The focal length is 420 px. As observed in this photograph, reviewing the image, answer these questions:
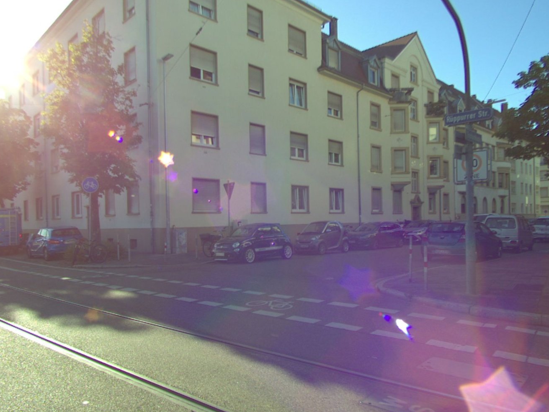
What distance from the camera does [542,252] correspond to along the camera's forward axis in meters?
18.7

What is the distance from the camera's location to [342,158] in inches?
1161

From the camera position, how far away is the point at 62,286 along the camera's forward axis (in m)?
10.2

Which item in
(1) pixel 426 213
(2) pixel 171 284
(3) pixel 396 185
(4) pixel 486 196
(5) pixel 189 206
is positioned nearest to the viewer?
(2) pixel 171 284

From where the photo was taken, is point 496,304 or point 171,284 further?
point 171,284

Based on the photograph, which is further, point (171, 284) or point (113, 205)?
point (113, 205)

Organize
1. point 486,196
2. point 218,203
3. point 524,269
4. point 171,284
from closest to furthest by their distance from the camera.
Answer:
point 171,284 → point 524,269 → point 218,203 → point 486,196

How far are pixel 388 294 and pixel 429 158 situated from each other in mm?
33728

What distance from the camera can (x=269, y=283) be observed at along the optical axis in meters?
10.0

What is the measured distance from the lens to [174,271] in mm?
13108

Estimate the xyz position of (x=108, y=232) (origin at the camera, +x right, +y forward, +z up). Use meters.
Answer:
(-9.03, 22.12, -1.42)

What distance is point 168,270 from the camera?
44.3ft

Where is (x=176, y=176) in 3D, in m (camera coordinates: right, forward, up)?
(-4.57, 19.23, 1.35)

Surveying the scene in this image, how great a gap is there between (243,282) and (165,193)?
31.9 feet

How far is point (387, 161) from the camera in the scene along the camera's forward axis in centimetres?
3406

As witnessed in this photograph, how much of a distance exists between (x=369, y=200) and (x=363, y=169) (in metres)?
2.32

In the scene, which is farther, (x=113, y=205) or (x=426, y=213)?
(x=426, y=213)

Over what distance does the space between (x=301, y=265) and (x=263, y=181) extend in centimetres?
959

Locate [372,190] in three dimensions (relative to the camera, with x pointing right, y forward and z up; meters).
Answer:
(7.40, 32.35, 1.08)

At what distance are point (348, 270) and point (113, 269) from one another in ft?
26.8

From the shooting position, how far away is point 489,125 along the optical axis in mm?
53501

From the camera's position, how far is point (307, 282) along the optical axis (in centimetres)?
1044

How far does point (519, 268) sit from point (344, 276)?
195 inches
